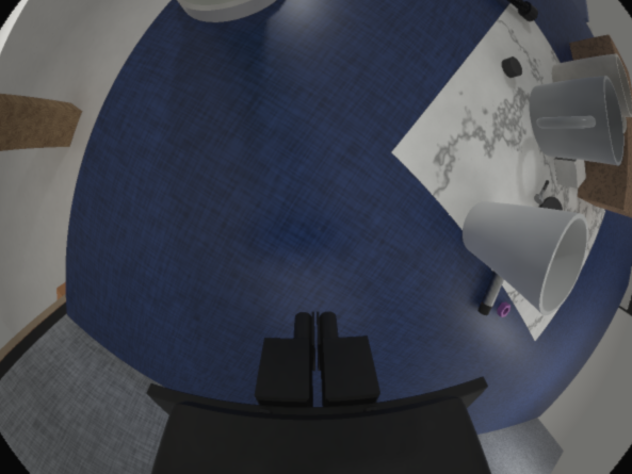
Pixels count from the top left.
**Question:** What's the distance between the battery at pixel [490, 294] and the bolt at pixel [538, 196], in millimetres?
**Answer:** 118 millimetres.

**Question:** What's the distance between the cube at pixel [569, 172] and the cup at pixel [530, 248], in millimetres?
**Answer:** 187 millimetres.

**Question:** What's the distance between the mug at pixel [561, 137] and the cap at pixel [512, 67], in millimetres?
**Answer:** 82 millimetres.

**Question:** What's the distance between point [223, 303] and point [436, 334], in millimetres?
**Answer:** 209 millimetres.

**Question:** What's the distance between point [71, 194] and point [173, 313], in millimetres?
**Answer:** 1599 millimetres.

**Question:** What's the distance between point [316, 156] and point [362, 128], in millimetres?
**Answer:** 38 millimetres.

